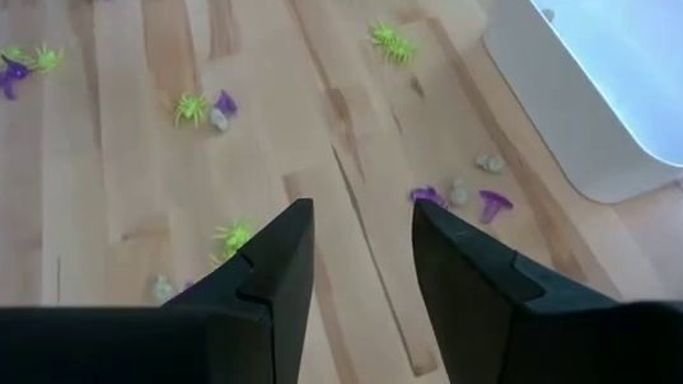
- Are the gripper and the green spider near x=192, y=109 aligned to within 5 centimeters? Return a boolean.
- False
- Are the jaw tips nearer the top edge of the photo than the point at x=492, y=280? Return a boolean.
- True.
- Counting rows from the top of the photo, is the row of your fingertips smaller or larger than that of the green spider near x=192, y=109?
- Larger.
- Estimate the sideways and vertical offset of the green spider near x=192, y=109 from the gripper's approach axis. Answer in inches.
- Left by 5.0 inches, down by 1.2 inches.
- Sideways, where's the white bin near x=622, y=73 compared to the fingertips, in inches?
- Right by 9.1 inches.
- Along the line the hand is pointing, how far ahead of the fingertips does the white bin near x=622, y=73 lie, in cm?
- Approx. 24.7 centimeters.
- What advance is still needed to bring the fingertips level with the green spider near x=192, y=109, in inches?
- Approx. 9.2 inches.
